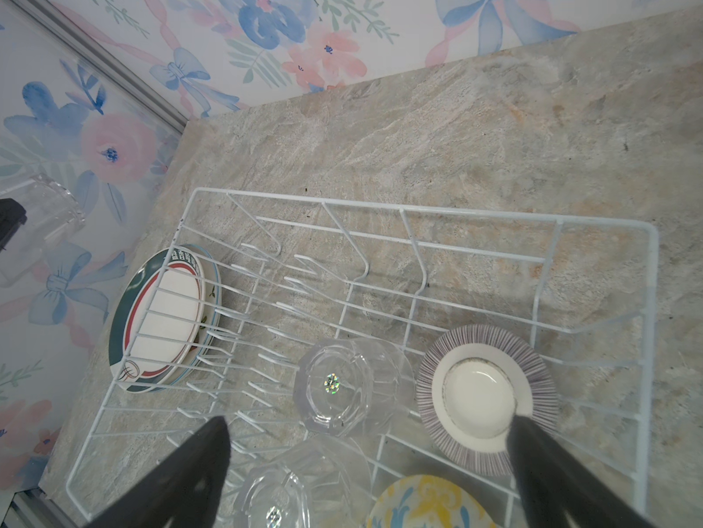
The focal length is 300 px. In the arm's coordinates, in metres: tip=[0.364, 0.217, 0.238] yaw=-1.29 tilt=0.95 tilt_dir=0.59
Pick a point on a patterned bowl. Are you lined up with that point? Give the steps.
Patterned bowl: pixel (422, 501)
Going straight down, the gripper lands at: (445, 415)
Error right in the picture ~ -0.028 m
Error up in the picture ~ -0.057 m
Picture right, in the arm's axes = (cos(yaw), sin(yaw)) = (cos(-1.29), sin(-1.29)) = (0.277, -0.961)
Picture up, in the arm's axes = (-sin(yaw), cos(yaw)) = (0.961, 0.277)
Move = error right * picture right + error up * picture up = -0.028 * (0.277, -0.961) + (-0.057) * (0.961, 0.277) = (-0.063, 0.011) m
Target = tip + move = (0.364, 0.217) + (-0.063, 0.011) = (0.301, 0.228) m
Distance to move = sqrt((-0.063)**2 + 0.011**2) = 0.064 m
Lined up (within 0.02 m)? 0.064 >= 0.02, so no
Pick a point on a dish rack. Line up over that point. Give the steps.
Dish rack: pixel (331, 268)
Going straight down, the gripper lands at: (445, 415)
Error right in the picture ~ -0.144 m
Error up in the picture ~ 0.163 m
Picture right, in the arm's axes = (cos(yaw), sin(yaw)) = (cos(-1.29), sin(-1.29)) = (0.277, -0.961)
Picture up, in the arm's axes = (-sin(yaw), cos(yaw)) = (0.961, 0.277)
Move = error right * picture right + error up * picture up = -0.144 * (0.277, -0.961) + 0.163 * (0.961, 0.277) = (0.117, 0.184) m
Target = tip + move = (0.364, 0.217) + (0.117, 0.184) = (0.481, 0.401) m
Distance to move = sqrt(0.117**2 + 0.184**2) = 0.218 m
Lined up before moving (within 0.02 m)? 0.218 >= 0.02, so no
